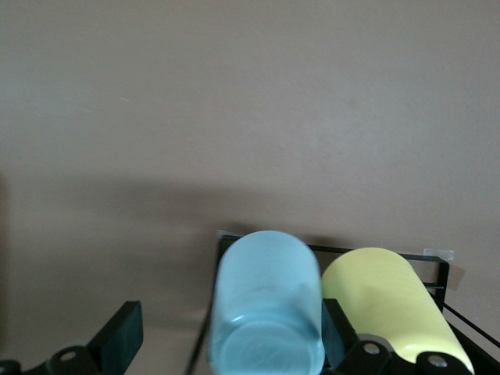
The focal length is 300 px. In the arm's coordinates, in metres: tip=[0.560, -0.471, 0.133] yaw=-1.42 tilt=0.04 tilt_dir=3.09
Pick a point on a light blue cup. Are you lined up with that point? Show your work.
Light blue cup: pixel (266, 312)
Going straight down, the gripper lands at: (233, 305)
Gap right in the picture ≈ 0.018 m
Gap up in the picture ≈ 0.002 m
Picture right, in the arm's axes = (cos(yaw), sin(yaw)) = (cos(-1.42), sin(-1.42)) = (0.150, -0.989)
Picture up, in the arm's axes = (-sin(yaw), cos(yaw)) = (0.989, 0.150)
Move = gap right * picture right + gap up * picture up = 0.018 * (0.150, -0.989) + 0.002 * (0.989, 0.150) = (0.005, -0.018) m
Target = tip + move = (0.560, -0.471) + (0.005, -0.018) = (0.565, -0.489) m
Length of the move = sqrt(0.005^2 + (-0.018)^2) = 0.019 m
Lined up (within 0.02 m)? 0.019 < 0.02, so yes
